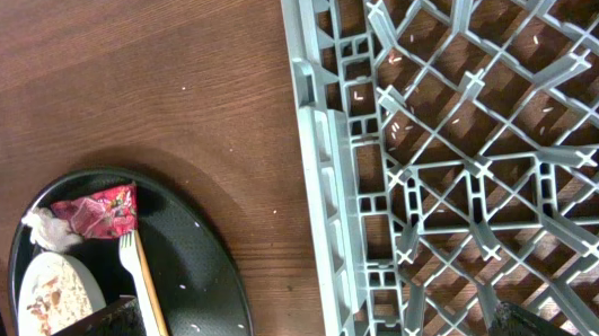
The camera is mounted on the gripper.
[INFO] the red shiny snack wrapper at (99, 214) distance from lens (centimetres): 41.3
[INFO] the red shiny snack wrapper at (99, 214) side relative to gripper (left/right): left
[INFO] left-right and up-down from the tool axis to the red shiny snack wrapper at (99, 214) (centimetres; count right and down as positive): (-24.8, 13.1)
